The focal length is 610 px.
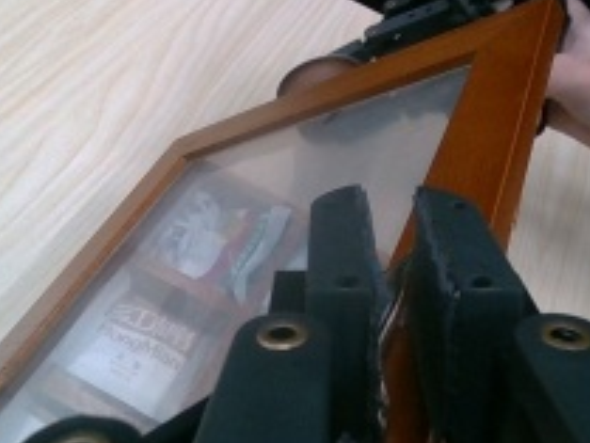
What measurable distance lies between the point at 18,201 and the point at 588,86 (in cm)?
30.3

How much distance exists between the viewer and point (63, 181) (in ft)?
1.153

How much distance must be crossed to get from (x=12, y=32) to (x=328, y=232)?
1.269ft

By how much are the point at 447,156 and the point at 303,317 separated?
102 millimetres

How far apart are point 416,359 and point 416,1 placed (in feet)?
0.937

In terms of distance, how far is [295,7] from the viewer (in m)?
0.505

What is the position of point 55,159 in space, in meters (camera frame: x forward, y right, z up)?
(0.359, -0.137, 0.036)

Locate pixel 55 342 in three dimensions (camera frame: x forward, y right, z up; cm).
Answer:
(25.3, -9.6, -4.9)

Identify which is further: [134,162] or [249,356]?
[134,162]

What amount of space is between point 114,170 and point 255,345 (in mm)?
312

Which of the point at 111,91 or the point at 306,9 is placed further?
the point at 306,9

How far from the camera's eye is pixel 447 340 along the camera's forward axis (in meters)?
0.079

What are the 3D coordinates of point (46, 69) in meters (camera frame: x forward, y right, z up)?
(0.398, -0.158, 0.098)

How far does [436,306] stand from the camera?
0.275 ft

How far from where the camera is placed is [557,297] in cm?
39.3

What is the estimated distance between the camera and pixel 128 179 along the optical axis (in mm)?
363

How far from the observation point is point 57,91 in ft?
1.274

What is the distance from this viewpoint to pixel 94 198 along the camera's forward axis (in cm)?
34.9

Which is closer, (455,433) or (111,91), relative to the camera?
(455,433)

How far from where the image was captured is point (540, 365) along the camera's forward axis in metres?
0.067

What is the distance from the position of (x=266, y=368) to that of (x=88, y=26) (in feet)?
1.367

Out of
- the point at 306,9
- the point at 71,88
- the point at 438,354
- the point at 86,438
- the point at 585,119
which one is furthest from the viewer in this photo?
the point at 306,9

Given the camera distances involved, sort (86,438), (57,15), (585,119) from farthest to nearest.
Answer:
1. (57,15)
2. (585,119)
3. (86,438)
